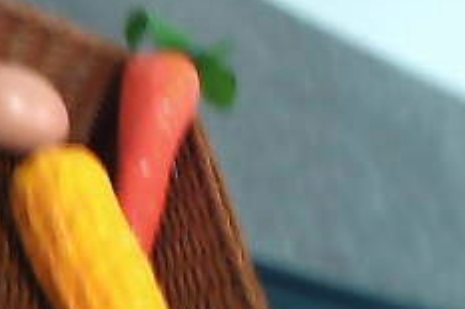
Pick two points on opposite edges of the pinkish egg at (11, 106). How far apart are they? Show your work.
Actual size ≈ 4.4 cm
Edge pixels: (11, 62), (11, 152)
Size in the image = 152 - 62 = 90 px
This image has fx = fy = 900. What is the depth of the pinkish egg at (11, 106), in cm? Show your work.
Distance from the camera = focal length · actual size / size in the image = 900 · 4.4 / 90 = 44.0 cm
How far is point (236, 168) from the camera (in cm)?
62.1
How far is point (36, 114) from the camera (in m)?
0.443
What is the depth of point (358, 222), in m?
0.676
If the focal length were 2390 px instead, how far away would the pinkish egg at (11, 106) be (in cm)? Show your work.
Distance from the camera = focal length · actual size / size in the image = 2390 · 4.4 / 90 = 116.8 cm
